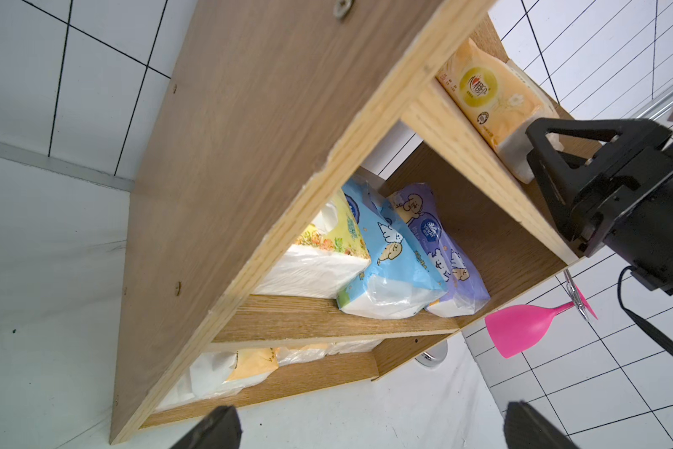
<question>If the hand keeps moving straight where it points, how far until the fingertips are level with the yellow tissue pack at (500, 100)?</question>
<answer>22.0 centimetres</answer>
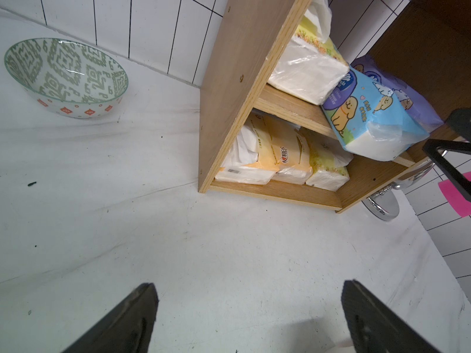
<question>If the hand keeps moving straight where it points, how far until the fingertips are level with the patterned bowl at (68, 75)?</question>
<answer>25.5 centimetres</answer>
